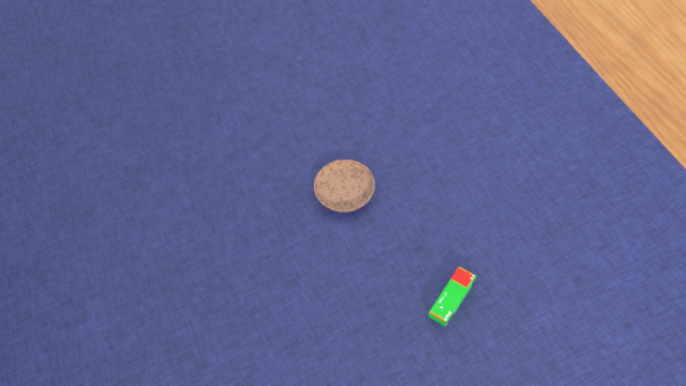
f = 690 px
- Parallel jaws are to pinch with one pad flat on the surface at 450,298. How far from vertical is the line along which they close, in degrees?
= 0
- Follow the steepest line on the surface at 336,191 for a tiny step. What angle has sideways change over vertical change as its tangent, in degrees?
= 90
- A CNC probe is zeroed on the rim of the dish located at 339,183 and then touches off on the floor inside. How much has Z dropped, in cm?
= 0.7
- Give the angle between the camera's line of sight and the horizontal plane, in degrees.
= 58
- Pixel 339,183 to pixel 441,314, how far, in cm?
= 18.6
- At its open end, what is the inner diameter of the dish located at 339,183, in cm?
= 6.3
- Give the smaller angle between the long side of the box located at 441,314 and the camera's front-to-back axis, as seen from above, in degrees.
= 40
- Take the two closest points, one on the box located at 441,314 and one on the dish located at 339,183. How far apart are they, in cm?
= 11.9
